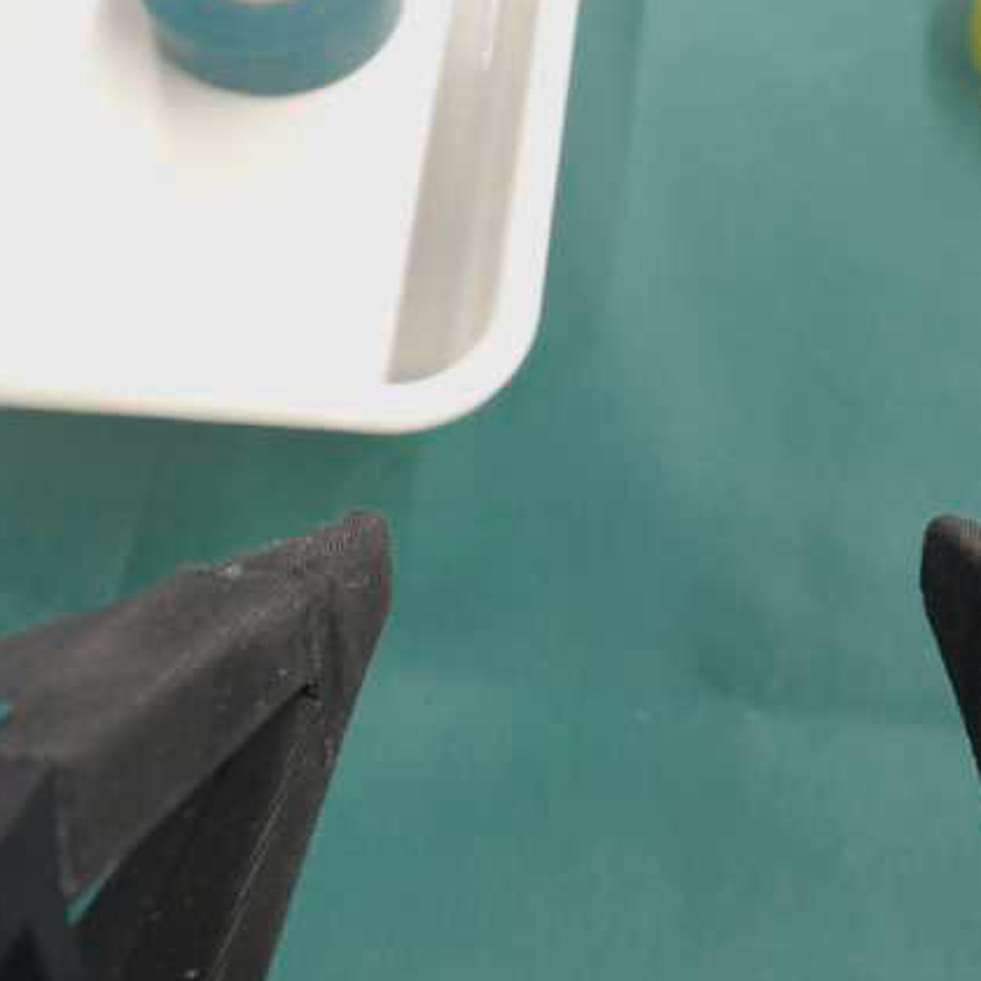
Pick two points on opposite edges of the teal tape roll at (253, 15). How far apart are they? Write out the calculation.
Physical span ≈ 6.4 cm
Opposite edges: (152, 16), (398, 16)
Span in pixels = 398 - 152 = 246 px
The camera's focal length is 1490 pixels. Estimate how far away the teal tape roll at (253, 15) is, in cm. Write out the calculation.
Depth = focal length * physical span / span in pixels = 1490 * 6.4 / 246 = 38.8 cm
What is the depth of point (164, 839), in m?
0.13
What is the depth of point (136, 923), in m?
0.12
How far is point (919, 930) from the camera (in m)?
0.32
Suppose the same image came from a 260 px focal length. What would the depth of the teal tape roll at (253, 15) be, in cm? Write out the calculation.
Depth = focal length * physical span / span in pixels = 260 * 6.4 / 246 = 6.8 cm
